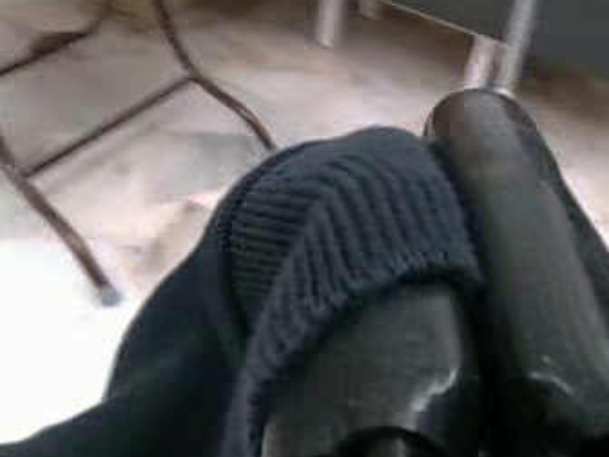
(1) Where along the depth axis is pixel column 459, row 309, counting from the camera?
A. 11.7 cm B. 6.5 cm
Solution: B.
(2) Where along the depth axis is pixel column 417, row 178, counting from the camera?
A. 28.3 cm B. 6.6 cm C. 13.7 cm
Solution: B.
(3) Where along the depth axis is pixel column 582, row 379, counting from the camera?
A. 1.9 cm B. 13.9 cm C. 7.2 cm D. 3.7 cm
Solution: C.
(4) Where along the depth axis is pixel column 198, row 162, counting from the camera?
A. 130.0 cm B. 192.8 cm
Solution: A.
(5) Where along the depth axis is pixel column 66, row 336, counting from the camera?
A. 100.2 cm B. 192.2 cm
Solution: A.
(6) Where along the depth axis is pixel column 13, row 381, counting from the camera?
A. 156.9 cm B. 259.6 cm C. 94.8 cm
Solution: C.
